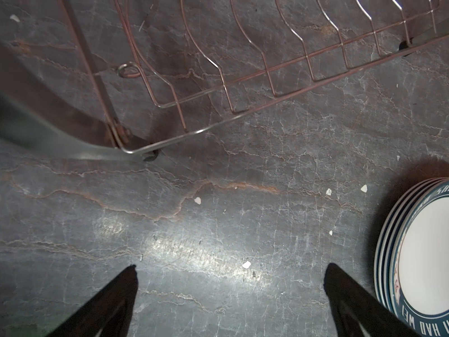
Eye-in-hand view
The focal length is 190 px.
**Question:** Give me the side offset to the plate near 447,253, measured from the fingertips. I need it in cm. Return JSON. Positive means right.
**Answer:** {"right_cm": 26.0}

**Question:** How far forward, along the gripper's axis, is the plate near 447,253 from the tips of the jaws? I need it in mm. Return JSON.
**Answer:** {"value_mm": 94}

